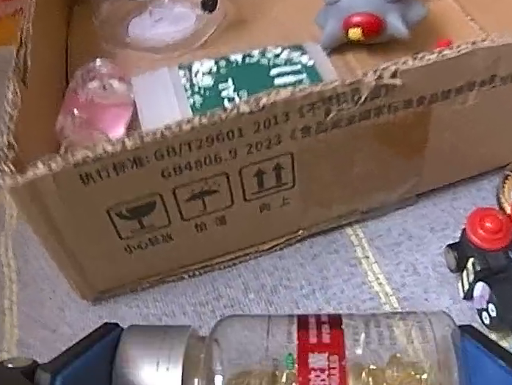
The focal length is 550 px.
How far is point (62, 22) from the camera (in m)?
0.316
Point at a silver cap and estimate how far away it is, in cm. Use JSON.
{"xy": [150, 352], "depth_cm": 12.3}
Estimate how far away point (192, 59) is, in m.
0.301
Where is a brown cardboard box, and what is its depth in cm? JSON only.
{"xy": [408, 119], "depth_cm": 20.0}
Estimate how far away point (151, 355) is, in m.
0.122
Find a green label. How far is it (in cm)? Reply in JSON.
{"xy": [212, 83], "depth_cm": 21.4}
